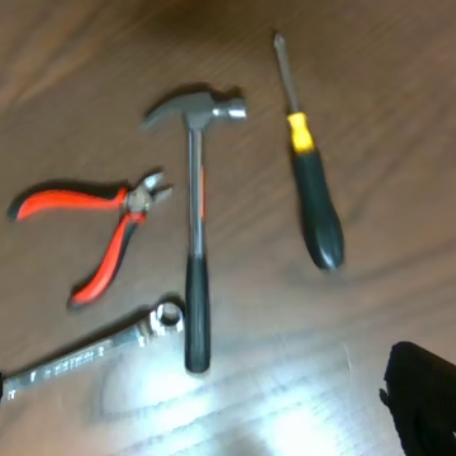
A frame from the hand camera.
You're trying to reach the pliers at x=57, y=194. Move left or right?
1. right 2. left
2. left
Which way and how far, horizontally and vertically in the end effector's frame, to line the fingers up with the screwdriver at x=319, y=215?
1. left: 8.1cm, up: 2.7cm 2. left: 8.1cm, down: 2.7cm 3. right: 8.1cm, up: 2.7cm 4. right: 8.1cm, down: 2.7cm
4. right: 8.1cm, down: 2.7cm
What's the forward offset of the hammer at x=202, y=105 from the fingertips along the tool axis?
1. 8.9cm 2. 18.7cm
2. 18.7cm
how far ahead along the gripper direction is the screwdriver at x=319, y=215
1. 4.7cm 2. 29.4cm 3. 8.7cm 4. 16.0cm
4. 16.0cm
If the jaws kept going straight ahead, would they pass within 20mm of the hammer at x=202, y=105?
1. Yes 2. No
2. No
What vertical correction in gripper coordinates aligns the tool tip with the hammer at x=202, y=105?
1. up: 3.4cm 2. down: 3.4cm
1. up: 3.4cm
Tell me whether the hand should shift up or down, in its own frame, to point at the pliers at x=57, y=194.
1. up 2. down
2. down
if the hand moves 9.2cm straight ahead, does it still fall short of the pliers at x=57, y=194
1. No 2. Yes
2. Yes
